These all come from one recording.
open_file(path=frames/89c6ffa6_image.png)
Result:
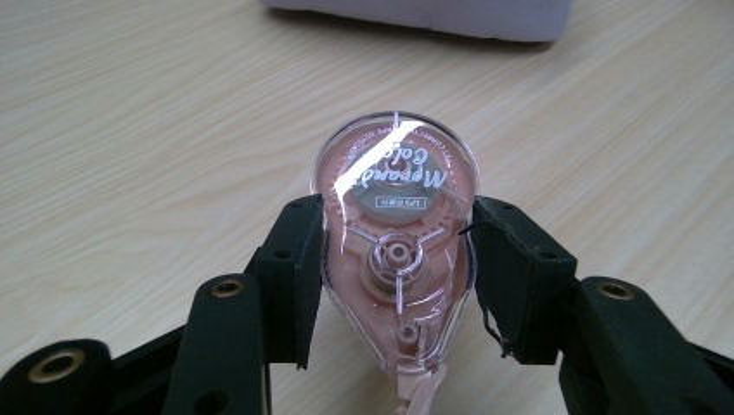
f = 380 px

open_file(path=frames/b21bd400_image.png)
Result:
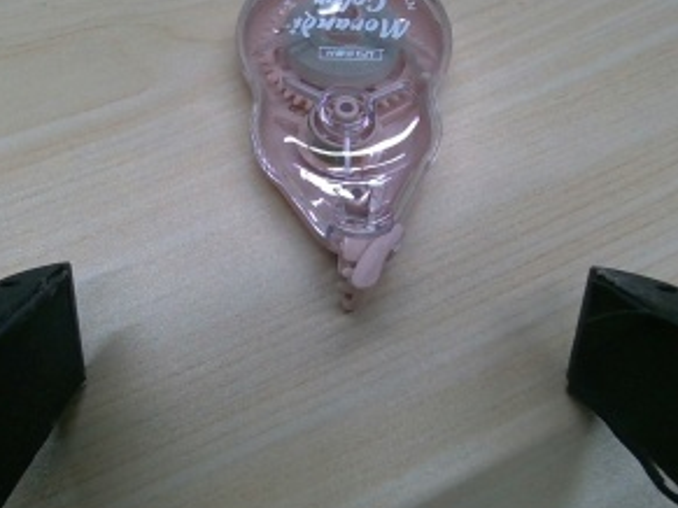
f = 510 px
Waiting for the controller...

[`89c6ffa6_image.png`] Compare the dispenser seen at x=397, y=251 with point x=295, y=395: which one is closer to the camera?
The dispenser seen at x=397, y=251
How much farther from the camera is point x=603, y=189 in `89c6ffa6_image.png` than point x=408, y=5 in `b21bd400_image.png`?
0.047 m
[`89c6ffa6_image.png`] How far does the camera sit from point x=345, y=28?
0.272 m
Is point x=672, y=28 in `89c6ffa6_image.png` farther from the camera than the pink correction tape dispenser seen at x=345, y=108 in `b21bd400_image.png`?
Yes
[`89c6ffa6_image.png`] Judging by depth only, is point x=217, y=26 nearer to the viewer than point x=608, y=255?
No
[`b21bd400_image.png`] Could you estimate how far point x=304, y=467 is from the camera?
0.090 m
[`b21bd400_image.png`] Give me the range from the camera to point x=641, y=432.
0.079 m
